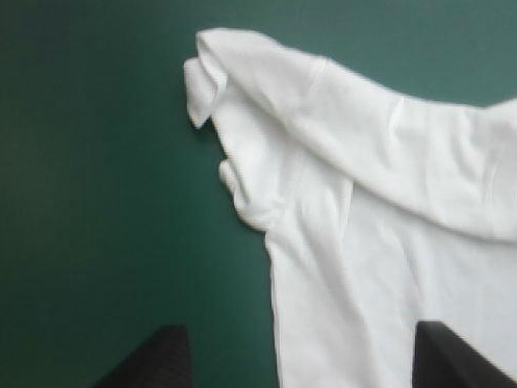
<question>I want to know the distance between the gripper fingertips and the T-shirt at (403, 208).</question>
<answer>About 0.29 m.</answer>
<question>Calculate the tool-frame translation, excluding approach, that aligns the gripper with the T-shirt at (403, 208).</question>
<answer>Right 0.08 m, down 0.06 m.</answer>
